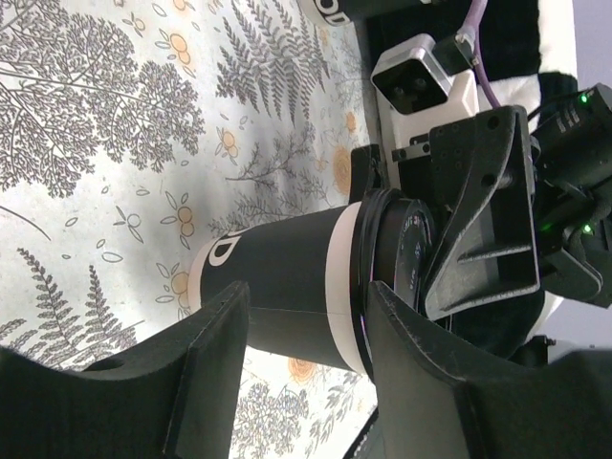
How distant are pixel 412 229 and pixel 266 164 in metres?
0.140

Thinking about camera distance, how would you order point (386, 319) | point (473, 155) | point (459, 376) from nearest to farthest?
point (459, 376) → point (386, 319) → point (473, 155)

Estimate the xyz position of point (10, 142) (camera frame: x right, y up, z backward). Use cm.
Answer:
(-11.2, 3.3, -15.7)

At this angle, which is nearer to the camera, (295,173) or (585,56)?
(295,173)

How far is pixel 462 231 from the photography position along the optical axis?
201 millimetres

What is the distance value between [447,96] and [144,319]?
0.728 ft

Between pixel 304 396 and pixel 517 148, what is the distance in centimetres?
22.2

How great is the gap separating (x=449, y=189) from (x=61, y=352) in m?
0.216

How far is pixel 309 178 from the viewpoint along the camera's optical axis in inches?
13.22

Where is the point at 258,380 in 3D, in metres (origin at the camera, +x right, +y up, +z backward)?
(-0.030, -0.097, -0.265)

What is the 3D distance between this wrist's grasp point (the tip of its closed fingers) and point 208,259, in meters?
0.091

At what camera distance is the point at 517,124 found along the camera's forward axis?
0.216 m

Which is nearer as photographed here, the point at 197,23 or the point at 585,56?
the point at 197,23

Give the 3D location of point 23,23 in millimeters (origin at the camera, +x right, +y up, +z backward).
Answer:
(-112, 82, -164)

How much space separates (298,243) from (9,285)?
11.4 cm

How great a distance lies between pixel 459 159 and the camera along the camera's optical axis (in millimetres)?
240

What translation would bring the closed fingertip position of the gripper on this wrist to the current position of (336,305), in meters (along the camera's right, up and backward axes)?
(0.012, -0.011, -0.021)

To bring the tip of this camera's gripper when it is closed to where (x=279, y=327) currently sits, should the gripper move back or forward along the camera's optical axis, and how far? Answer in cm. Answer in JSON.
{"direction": "forward", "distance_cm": 4.2}

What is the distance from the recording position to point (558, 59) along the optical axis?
41.6 cm

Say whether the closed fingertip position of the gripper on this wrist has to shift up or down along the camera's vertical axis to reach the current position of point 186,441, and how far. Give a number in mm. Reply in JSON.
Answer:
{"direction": "down", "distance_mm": 19}

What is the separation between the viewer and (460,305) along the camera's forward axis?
20.5cm

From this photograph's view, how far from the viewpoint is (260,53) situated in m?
0.293

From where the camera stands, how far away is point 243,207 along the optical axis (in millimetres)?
266

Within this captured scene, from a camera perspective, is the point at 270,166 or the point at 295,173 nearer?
the point at 270,166

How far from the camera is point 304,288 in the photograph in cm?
18.1

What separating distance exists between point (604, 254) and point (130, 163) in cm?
31.0

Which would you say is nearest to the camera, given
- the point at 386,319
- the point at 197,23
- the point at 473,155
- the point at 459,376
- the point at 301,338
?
the point at 459,376
